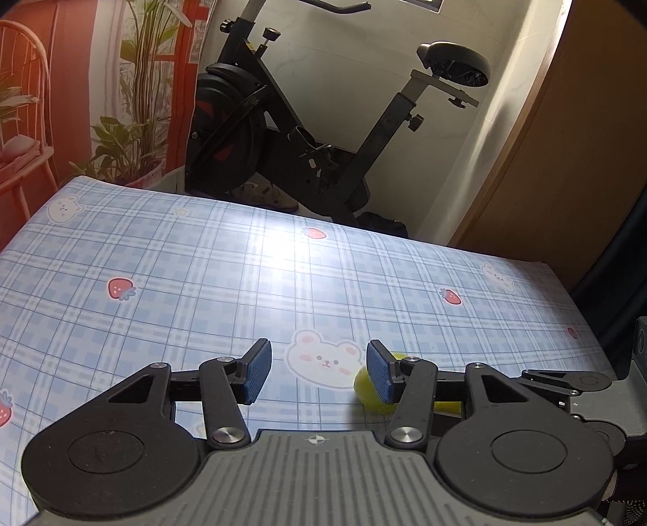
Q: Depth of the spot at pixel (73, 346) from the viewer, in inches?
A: 6.8 inches
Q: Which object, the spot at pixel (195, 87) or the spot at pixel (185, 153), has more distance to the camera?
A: the spot at pixel (185, 153)
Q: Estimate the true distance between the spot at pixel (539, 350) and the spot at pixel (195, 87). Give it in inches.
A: 41.9 inches
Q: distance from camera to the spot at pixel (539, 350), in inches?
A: 12.2 inches
